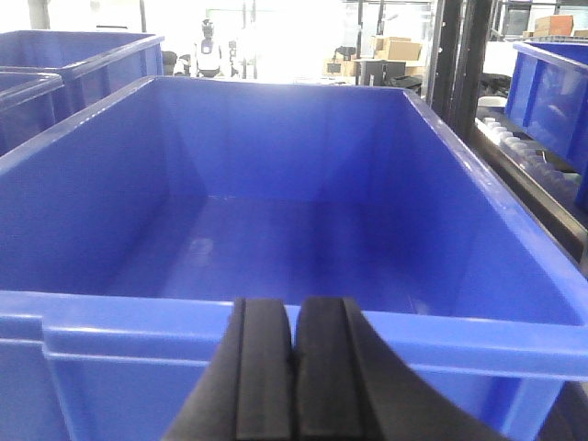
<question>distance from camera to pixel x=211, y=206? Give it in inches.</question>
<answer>24.8 in</answer>
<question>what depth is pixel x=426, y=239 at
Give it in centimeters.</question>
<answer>43.3 cm</answer>
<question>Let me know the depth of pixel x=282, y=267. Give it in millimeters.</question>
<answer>502 mm</answer>
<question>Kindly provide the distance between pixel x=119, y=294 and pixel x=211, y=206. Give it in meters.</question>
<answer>0.210 m</answer>
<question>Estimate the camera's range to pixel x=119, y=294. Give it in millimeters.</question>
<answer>446 mm</answer>
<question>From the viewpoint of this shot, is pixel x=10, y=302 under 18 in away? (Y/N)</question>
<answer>Y</answer>
